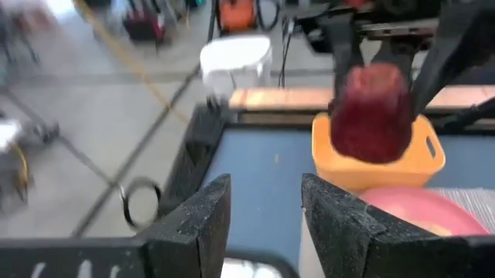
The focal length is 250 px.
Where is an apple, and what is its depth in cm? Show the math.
Position in the image: (372, 112)
Edges: (372, 62), (372, 163)
Apparent size = 163 − 62 = 101 px
True size ≈ 7.1 cm
Distance = focal length × true size ÷ apparent size = 250 × 7.1 ÷ 101 = 17.6 cm
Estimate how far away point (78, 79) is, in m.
3.161
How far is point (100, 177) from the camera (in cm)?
181.8
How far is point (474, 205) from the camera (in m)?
0.400
